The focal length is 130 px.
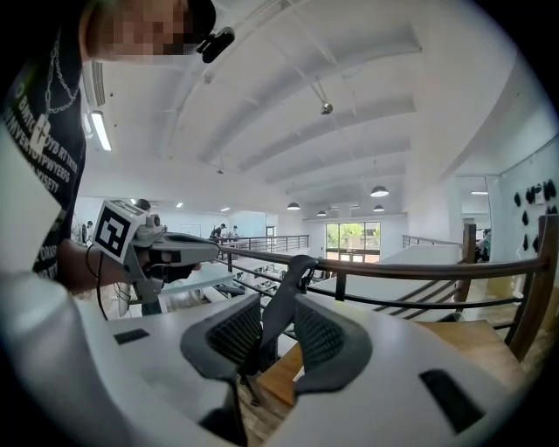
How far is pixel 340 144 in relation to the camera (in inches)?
127.57

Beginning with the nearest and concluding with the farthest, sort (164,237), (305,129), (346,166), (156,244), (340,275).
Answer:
(156,244)
(164,237)
(340,275)
(305,129)
(346,166)

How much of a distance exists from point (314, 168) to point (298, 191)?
5.113 feet

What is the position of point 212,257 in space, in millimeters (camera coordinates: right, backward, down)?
(-109, -199, 51)

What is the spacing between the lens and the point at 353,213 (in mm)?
5753

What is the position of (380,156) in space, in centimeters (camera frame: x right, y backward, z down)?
(318.1, -327.5, -221.2)

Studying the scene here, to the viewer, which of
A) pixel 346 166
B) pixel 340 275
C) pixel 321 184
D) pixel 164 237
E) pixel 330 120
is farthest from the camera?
pixel 321 184

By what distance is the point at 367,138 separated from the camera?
2.783 m

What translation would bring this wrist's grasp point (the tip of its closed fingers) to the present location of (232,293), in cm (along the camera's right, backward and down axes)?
(-38.2, -89.7, 50.7)

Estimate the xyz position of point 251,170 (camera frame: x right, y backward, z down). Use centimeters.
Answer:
(-106.8, -488.1, -220.0)

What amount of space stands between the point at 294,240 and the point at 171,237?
6.070 meters

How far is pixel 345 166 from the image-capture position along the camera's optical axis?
414.5 cm

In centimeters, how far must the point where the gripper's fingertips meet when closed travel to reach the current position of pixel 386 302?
87.0

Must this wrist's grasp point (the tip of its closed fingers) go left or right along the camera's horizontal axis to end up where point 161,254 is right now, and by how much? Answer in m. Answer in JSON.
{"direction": "left", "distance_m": 0.161}

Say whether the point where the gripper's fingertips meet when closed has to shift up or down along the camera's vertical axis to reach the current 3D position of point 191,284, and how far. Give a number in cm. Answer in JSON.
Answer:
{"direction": "down", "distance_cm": 46.9}

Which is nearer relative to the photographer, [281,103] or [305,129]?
[281,103]

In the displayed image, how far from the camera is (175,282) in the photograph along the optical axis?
98.2 cm

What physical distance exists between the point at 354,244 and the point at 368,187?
273.3 cm

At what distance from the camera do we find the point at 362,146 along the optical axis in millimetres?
3140

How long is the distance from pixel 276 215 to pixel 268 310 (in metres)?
5.005

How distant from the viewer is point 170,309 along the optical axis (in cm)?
151.5

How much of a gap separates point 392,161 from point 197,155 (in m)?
6.321

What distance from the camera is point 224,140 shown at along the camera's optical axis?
2.888 meters

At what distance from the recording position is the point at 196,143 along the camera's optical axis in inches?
111.71

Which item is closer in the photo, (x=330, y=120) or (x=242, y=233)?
(x=330, y=120)

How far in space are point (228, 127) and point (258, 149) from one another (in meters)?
1.285

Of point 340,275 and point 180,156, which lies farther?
point 180,156
